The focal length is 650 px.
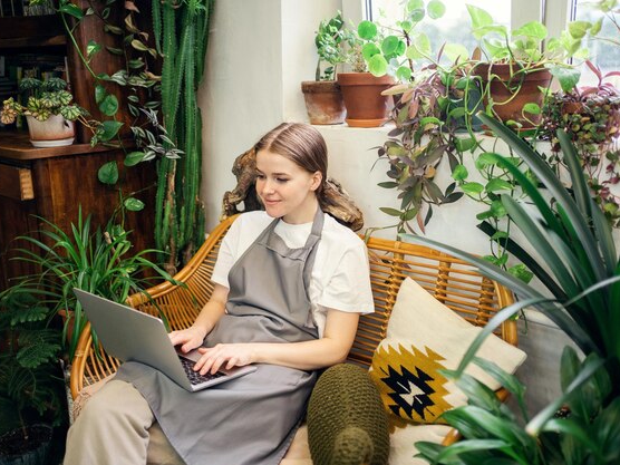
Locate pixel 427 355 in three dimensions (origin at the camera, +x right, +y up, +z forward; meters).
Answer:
(0.30, -0.31, 1.65)

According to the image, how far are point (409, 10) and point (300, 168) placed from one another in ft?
2.09

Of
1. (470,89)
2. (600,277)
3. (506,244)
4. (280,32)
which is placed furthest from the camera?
(280,32)

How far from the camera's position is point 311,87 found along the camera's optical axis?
233 centimetres

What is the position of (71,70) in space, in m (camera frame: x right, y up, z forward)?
(-0.89, 0.60, 2.44)

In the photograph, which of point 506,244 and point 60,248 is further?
point 60,248

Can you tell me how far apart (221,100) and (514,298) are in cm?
144

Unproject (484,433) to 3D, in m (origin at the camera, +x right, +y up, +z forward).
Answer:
(0.33, -0.38, 1.24)

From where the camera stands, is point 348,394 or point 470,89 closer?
point 348,394

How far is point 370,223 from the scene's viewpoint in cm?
221

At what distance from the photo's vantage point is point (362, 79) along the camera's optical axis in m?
2.18

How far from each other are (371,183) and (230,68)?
0.80m

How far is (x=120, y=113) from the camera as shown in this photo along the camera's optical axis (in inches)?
99.8

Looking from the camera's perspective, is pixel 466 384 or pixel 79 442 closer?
pixel 466 384

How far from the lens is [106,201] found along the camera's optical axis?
102 inches

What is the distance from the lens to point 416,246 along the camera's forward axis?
1953mm

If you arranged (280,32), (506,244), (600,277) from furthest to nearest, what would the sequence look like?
(280,32), (506,244), (600,277)

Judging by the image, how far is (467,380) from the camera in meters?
1.29

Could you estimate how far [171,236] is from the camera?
2613 mm

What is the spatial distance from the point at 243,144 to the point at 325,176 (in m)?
0.66

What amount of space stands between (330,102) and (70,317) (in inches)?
45.3

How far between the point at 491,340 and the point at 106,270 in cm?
129

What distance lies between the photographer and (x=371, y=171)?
2.15 metres
